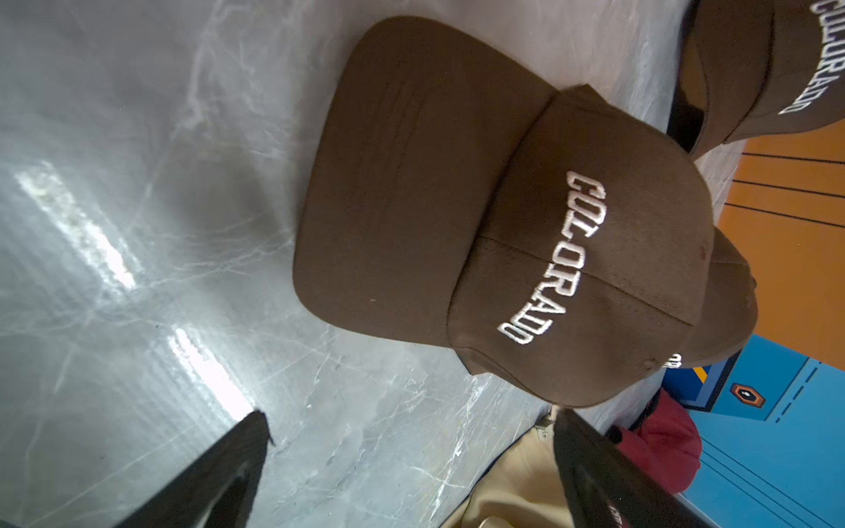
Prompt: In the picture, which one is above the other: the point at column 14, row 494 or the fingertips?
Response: The fingertips.

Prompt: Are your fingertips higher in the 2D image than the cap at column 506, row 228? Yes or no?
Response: No.

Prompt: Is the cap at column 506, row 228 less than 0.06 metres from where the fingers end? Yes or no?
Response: No.

